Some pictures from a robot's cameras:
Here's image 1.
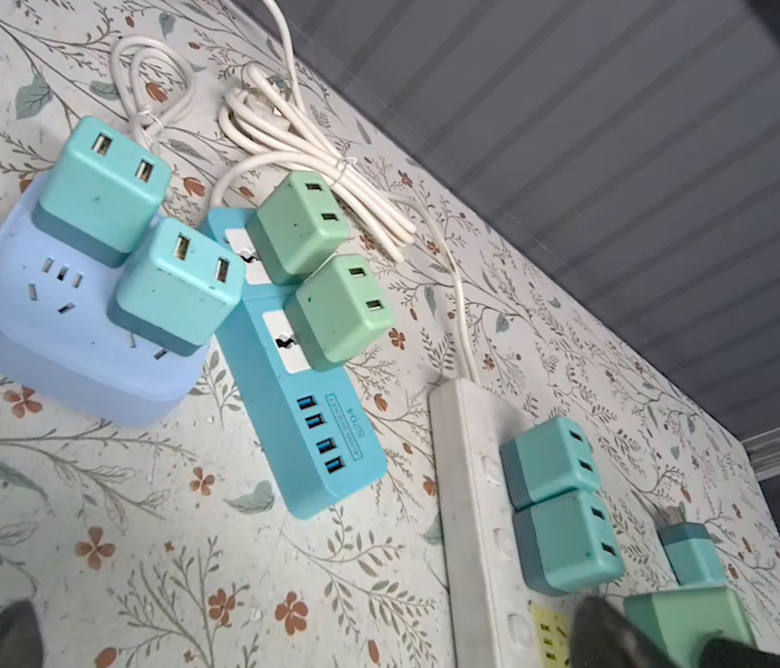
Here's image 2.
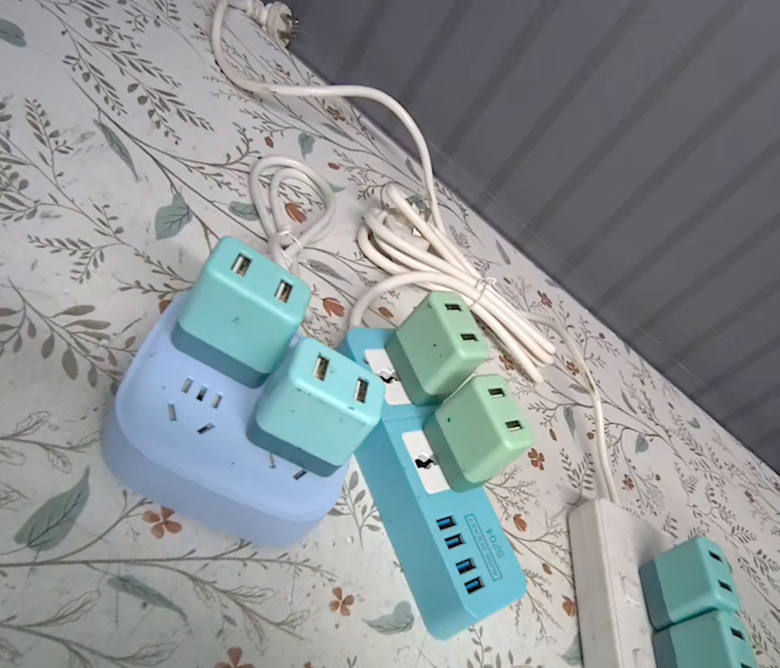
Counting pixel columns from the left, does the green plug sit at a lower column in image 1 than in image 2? yes
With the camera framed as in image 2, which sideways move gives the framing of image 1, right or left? right
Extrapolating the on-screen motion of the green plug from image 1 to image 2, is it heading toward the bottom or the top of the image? the bottom
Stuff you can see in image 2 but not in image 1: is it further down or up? up
